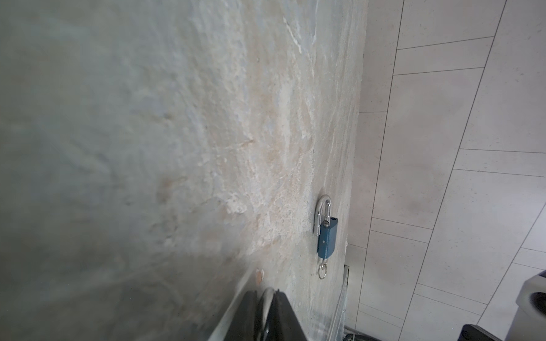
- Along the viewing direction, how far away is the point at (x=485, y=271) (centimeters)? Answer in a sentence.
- The range from the camera to the point at (x=485, y=271) is 44.3 centimeters.
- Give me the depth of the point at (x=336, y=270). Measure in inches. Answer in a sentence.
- The camera sees the point at (x=336, y=270) at a depth of 15.8 inches.
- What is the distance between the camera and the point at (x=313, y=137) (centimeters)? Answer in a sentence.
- In this image, the depth of the point at (x=313, y=137) is roughly 17.3 centimeters.
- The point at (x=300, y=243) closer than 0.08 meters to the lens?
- no
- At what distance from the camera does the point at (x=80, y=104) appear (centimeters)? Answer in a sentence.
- The point at (x=80, y=104) appears at a camera distance of 4.1 centimeters.
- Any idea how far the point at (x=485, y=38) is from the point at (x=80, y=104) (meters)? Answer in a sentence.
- The segment joining the point at (x=485, y=38) and the point at (x=80, y=104) has a length of 0.487 meters.
